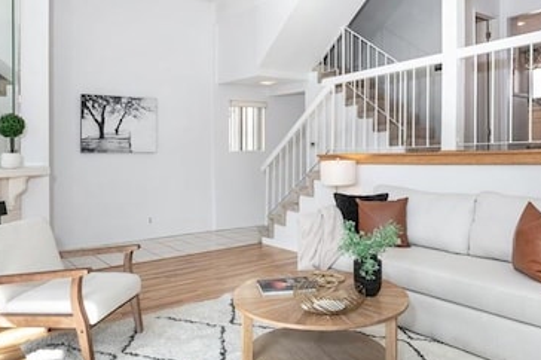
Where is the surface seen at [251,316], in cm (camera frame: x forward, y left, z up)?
(220, 9, -62)

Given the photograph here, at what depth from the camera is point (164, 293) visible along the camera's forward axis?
3963 mm

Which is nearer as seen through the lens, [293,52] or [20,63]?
[20,63]

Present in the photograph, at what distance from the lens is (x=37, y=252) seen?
9.88 ft

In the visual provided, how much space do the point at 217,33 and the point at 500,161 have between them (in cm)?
481

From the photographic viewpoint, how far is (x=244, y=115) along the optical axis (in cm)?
750

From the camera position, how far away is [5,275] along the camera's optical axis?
8.28 feet

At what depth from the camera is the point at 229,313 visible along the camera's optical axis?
3436mm

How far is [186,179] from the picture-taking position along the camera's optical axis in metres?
6.89

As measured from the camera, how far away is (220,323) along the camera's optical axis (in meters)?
3.23

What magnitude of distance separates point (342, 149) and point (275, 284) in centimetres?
360

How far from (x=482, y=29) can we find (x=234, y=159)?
432 cm

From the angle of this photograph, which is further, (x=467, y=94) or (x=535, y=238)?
(x=467, y=94)

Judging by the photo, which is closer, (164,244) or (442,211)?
(442,211)

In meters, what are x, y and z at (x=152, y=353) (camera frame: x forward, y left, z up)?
(2.78, 0.68, -1.00)

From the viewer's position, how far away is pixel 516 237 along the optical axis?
2.78 m

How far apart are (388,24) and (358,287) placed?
5834mm

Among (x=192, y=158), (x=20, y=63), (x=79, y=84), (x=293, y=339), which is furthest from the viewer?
(x=192, y=158)

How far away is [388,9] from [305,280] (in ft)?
19.2

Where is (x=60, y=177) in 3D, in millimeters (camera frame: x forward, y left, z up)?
(5814, 2599, 37)

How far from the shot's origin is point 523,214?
111 inches

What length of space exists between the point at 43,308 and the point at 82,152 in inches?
148

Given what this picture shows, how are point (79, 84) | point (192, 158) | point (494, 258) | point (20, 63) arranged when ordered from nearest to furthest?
point (494, 258) < point (20, 63) < point (79, 84) < point (192, 158)
